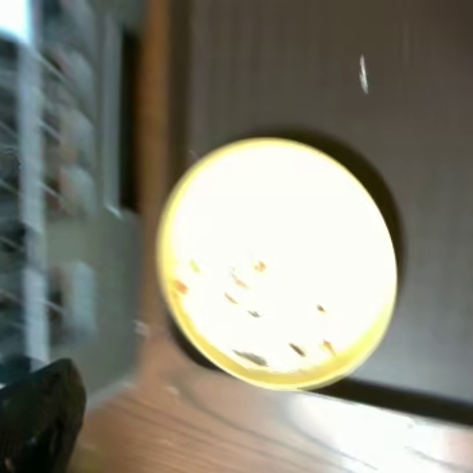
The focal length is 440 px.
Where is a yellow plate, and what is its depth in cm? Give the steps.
Location: (268, 194)
Edges: (276, 139), (276, 389)
Span in the image = 389 − 139 = 250 px
Real span ≈ 18.9 cm
Distance = focal length × real span ÷ span in the image = 440 × 18.9 ÷ 250 = 33.3 cm
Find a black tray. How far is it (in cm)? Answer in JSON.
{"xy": [468, 132], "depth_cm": 28.6}
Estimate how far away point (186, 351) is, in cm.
38.6
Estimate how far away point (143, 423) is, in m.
0.415
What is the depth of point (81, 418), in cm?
9.5
